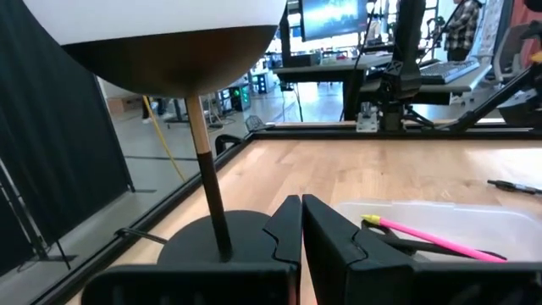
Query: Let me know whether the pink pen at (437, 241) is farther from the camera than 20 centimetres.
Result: yes
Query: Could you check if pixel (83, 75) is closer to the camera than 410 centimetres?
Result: yes
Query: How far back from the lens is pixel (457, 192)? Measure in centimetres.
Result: The camera is 42 centimetres from pixel (457, 192).
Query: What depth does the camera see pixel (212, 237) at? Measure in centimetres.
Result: The depth is 34 centimetres.
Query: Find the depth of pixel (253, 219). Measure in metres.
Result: Close to 0.37 metres.
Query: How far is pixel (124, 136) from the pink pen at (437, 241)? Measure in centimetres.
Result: Approximately 458 centimetres.
